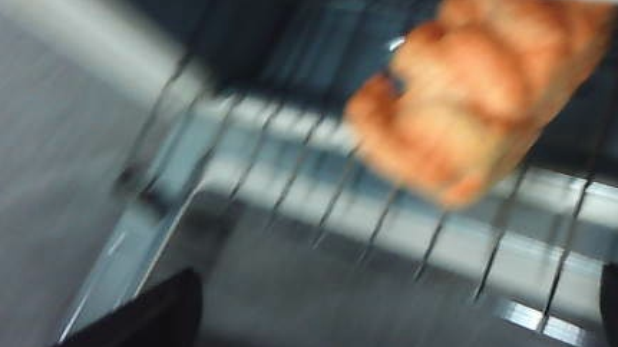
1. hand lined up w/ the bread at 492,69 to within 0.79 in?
no
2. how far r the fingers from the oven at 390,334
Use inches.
7.5 in
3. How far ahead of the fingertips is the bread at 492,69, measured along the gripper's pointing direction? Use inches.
3.8 in
